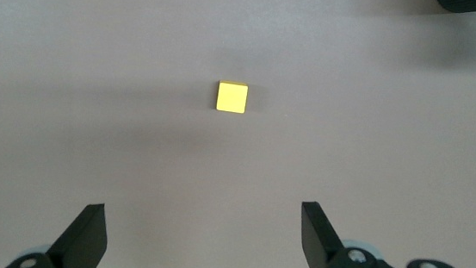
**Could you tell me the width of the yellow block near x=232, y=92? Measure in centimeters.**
5.0 centimeters

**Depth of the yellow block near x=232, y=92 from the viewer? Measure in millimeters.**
589 millimeters

